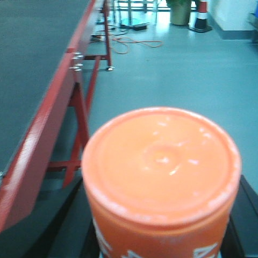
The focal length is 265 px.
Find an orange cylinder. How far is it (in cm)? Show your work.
Pixel: (162, 162)
Edge pixels: (83, 182), (239, 182)
Span in the image = 239 − 83 = 156 px
Real span ≈ 4.8 cm
Distance = focal length × real span ÷ span in the image = 265 × 4.8 ÷ 156 = 8.2 cm
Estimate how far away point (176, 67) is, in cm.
241.7
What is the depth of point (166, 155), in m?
0.091
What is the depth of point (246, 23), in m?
2.850
